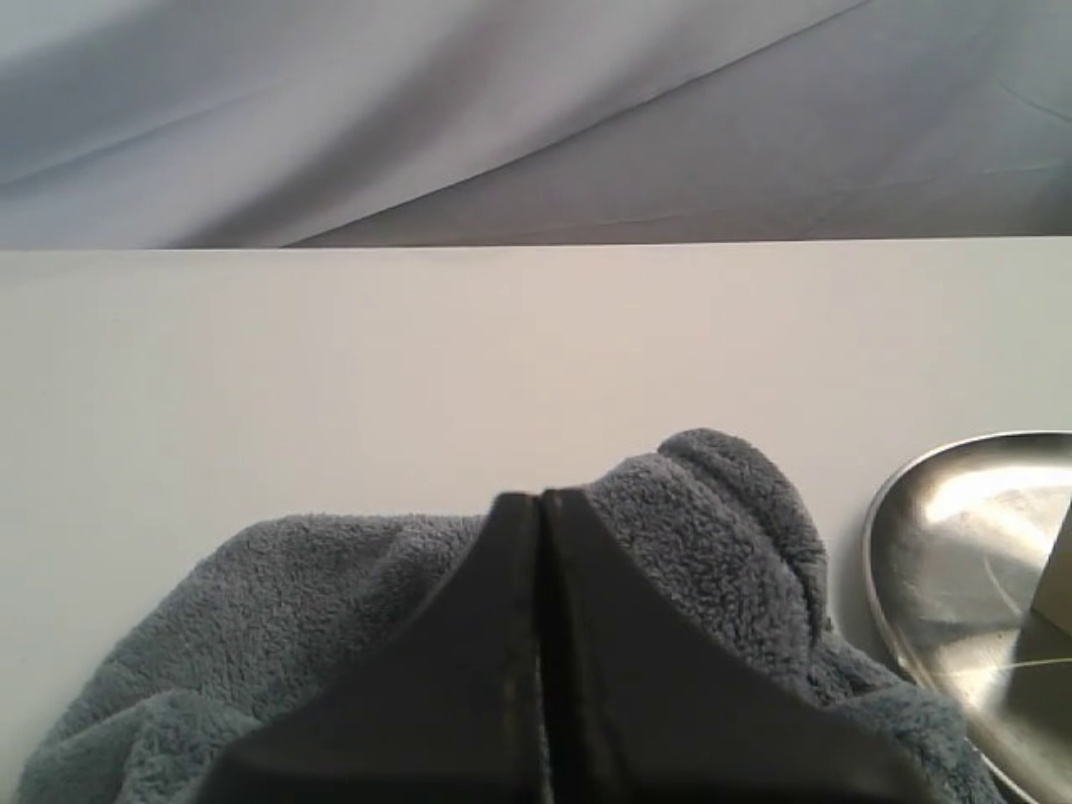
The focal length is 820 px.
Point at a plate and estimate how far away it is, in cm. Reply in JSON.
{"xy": [962, 526], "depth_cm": 37.8}
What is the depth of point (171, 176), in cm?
106.5
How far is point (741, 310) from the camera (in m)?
0.583
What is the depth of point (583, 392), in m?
0.496
